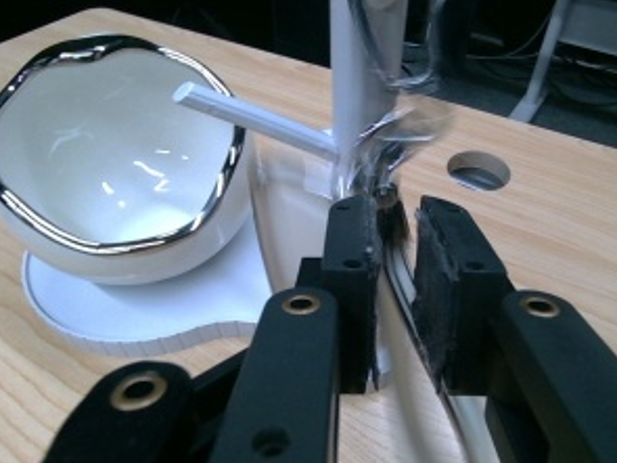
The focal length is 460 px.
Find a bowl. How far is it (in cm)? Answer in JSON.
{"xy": [116, 170], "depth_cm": 28.1}
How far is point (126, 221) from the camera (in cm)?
28.2
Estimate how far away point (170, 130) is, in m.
0.284
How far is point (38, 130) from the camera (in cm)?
23.8
